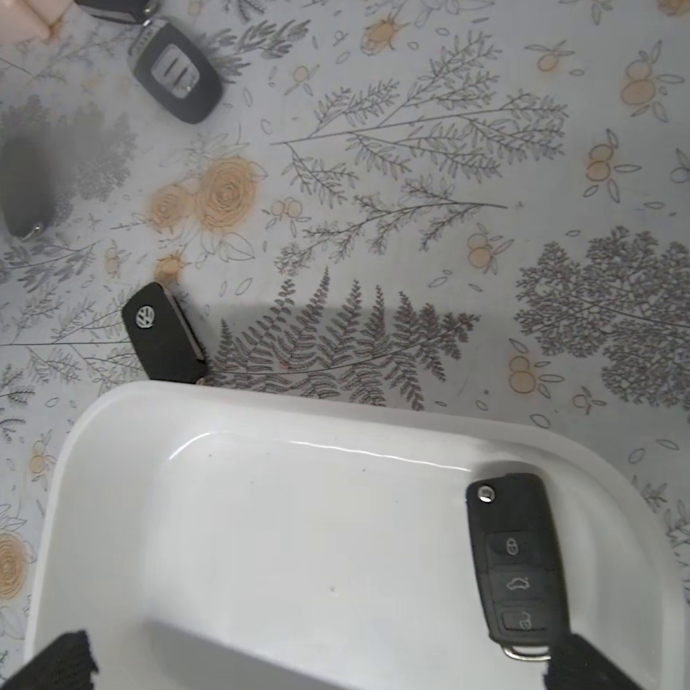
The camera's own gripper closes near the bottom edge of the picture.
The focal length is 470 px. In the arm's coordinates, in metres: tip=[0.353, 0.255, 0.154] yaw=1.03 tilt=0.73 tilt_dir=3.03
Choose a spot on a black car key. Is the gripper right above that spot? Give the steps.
Black car key: at (515, 544)
Going straight down, the gripper lands at: (421, 562)
Offset right in the picture ≈ 0.040 m
Offset up in the picture ≈ 0.011 m
Picture right, in the arm's axes = (cos(yaw), sin(yaw)) = (cos(1.03), sin(1.03)) = (0.515, 0.857)
Picture up, in the arm's axes = (-sin(yaw), cos(yaw)) = (-0.857, 0.515)
Move = offset right × picture right + offset up × picture up = 0.040 × (0.515, 0.857) + 0.011 × (-0.857, 0.515) = (0.011, 0.040) m
Target = tip + move = (0.353, 0.255) + (0.011, 0.040) = (0.364, 0.295) m
Length of the move = √(0.011² + 0.040²) = 0.041 m
Lined up (within 0.02 m)? 0.041 ≥ 0.02, so no
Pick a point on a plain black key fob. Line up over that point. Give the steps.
Plain black key fob: at (163, 339)
Going straight down, the gripper lands at: (421, 562)
Offset right in the picture ≈ -0.138 m
Offset up in the picture ≈ 0.107 m
Picture right, in the arm's axes = (cos(yaw), sin(yaw)) = (cos(1.03), sin(1.03)) = (0.515, 0.857)
Picture up, in the arm's axes = (-sin(yaw), cos(yaw)) = (-0.857, 0.515)
Move = offset right × picture right + offset up × picture up = -0.138 × (0.515, 0.857) + 0.107 × (-0.857, 0.515) = (-0.163, -0.063) m
Target = tip + move = (0.353, 0.255) + (-0.163, -0.063) = (0.190, 0.192) m
Length of the move = √((-0.163)² + (-0.063)²) = 0.175 m
Lined up to begin with (within 0.02 m)? 0.175 ≥ 0.02, so no
